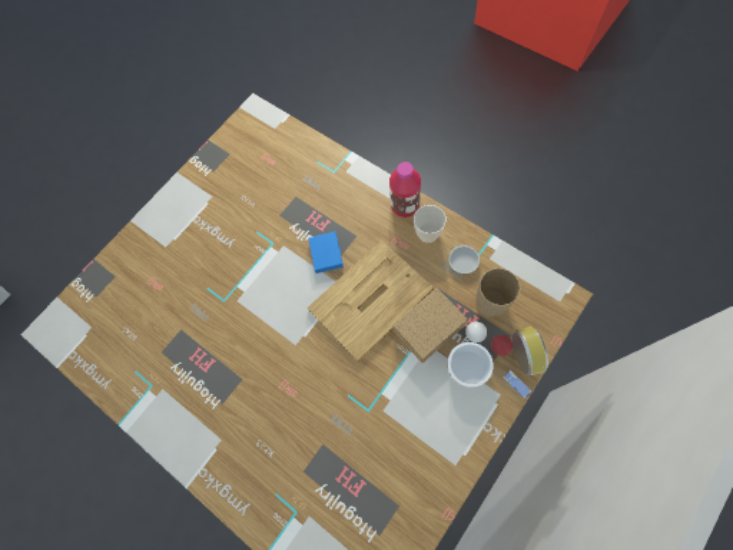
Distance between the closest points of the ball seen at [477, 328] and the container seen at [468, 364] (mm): 9
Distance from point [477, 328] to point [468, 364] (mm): 72
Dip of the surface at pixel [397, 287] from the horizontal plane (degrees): 0
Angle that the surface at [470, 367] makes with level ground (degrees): 0
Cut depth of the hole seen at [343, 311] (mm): 3
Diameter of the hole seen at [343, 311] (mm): 39
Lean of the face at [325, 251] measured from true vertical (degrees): 90
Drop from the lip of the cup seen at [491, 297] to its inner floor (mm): 98
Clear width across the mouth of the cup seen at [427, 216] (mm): 62
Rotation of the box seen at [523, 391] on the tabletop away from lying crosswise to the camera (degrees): 48
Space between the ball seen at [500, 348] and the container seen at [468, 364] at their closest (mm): 17
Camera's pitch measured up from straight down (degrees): 21
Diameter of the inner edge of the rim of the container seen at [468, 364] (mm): 72
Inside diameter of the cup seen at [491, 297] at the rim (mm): 69
